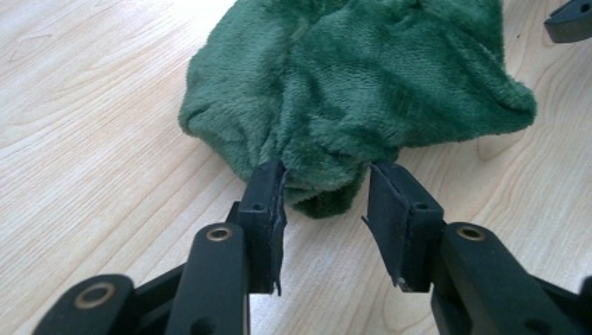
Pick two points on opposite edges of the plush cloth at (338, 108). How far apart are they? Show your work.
Real span: about 13.2 cm
Opposite edges: (182, 108), (535, 108)
Span in the image = 535 - 182 = 353 px
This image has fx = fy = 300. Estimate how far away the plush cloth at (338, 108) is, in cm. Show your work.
Distance from the camera = focal length * real span / span in the image = 300 * 13.2 / 353 = 11.2 cm
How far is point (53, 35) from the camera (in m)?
0.213
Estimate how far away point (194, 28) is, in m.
0.210
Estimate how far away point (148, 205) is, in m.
0.158
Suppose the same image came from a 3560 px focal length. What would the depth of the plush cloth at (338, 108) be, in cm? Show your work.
Distance from the camera = focal length * real span / span in the image = 3560 * 13.2 / 353 = 133.1 cm
